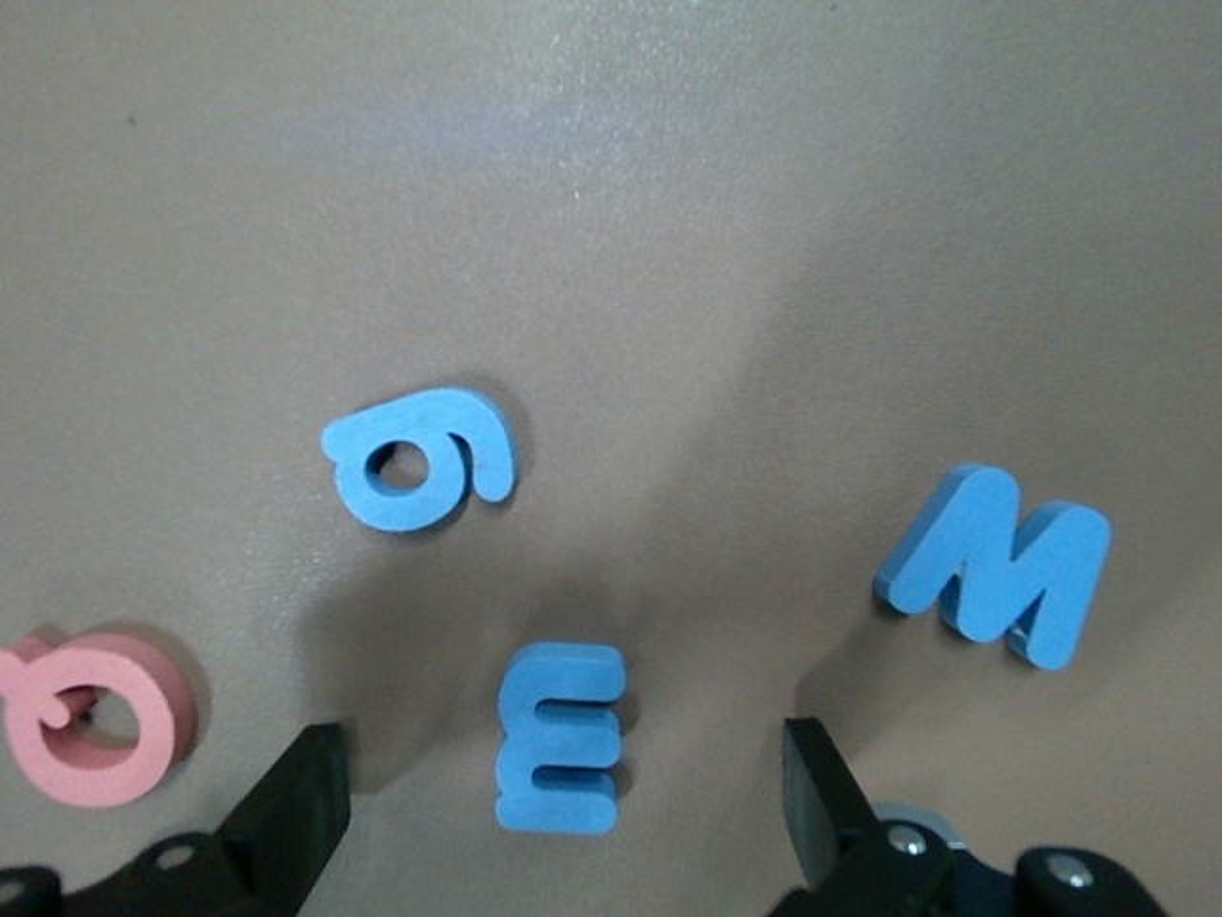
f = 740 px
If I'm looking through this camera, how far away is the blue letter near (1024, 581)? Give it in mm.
138

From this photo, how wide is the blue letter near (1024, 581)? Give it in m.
0.036

